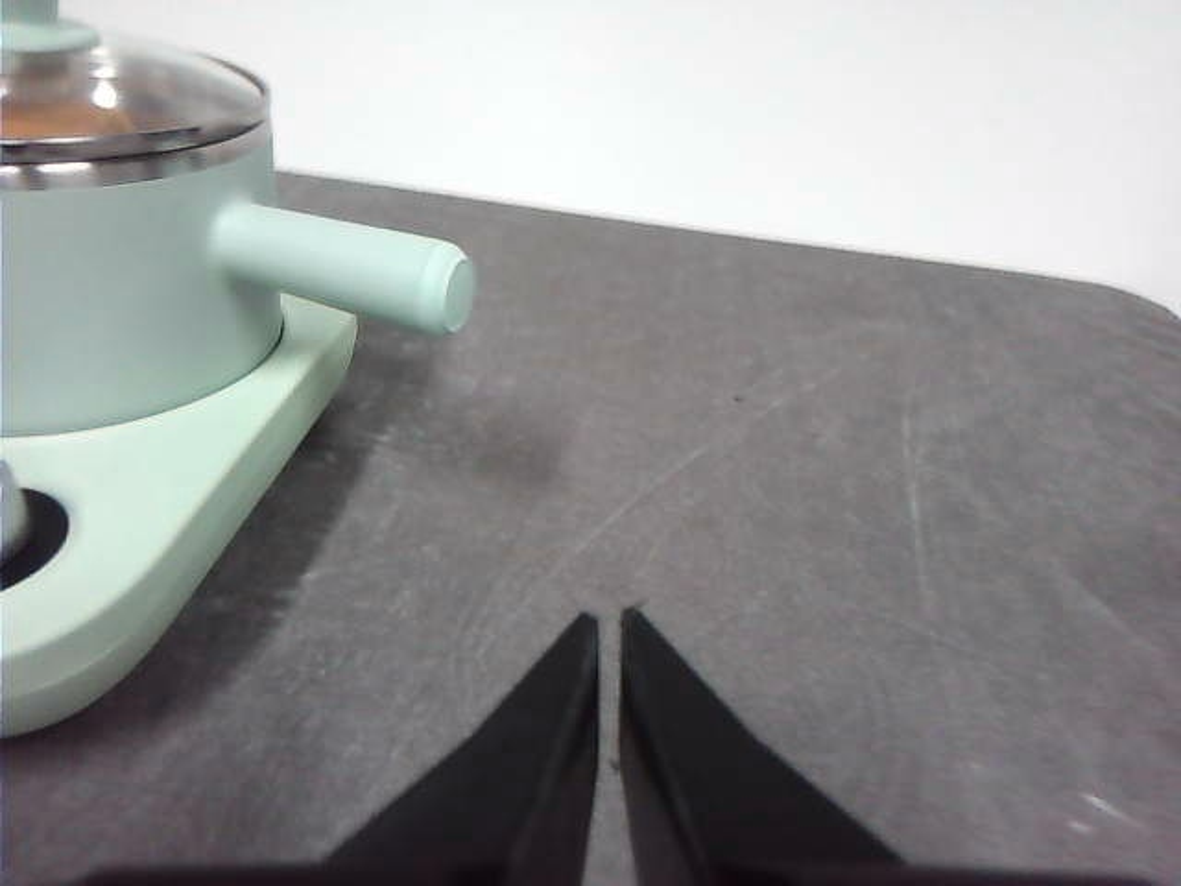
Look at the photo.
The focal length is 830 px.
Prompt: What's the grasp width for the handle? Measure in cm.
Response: About 2.7 centimeters

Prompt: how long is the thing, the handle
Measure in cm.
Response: About 8.7 centimeters

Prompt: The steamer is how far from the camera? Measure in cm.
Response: About 25.6 centimeters

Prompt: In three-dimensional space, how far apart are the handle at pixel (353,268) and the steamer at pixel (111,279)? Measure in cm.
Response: About 7.1 centimeters

